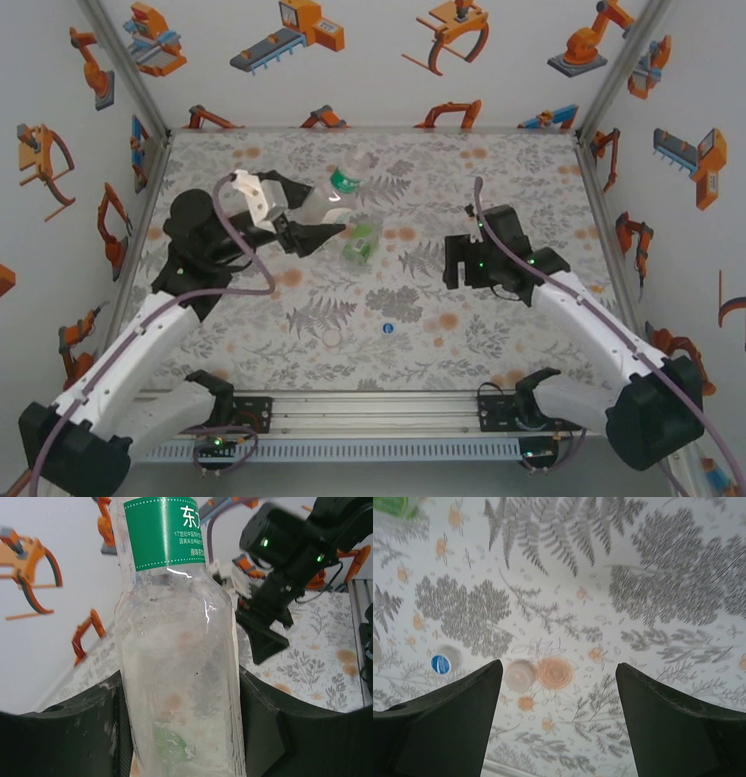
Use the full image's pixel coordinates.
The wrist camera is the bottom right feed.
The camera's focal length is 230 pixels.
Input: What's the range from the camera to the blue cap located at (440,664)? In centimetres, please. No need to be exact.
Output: It's 27 cm away.
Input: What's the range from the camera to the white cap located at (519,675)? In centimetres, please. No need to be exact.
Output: It's 26 cm away.
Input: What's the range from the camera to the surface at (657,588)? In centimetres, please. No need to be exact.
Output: It's 22 cm away.
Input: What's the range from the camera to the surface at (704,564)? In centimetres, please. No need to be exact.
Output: It's 21 cm away.
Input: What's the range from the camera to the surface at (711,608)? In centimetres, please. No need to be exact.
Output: It's 22 cm away.
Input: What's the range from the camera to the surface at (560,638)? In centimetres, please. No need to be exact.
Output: It's 25 cm away.
